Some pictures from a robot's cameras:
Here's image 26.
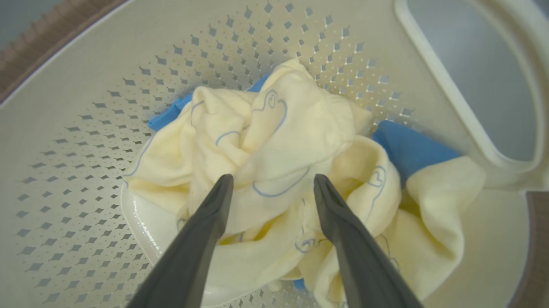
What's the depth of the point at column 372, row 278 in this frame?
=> 5.9cm from the camera.
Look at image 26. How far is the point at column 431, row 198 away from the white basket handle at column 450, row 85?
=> My estimate is 5.3cm.
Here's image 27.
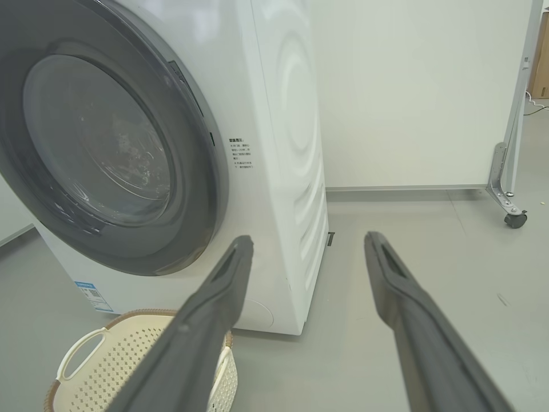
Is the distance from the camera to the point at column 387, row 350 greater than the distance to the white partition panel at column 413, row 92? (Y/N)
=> N.
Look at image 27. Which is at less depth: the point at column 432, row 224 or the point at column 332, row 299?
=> It's the point at column 332, row 299.
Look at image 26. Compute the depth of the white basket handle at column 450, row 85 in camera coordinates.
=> It's 9.4cm away.
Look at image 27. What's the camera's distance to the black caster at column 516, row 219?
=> Approximately 78.9cm.
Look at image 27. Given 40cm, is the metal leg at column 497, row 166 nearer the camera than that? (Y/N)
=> N.
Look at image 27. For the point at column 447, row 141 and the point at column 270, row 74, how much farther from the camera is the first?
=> Something like 48.2cm.
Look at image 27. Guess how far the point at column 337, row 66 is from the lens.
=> That's 88.0cm.
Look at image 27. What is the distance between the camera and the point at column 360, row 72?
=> Approximately 86.9cm.
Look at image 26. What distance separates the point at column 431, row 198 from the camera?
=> 10.0cm or so.
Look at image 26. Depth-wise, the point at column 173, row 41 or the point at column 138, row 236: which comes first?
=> The point at column 173, row 41 sits closer.
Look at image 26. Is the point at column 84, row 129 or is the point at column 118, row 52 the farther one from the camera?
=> The point at column 84, row 129 is the more distant one.
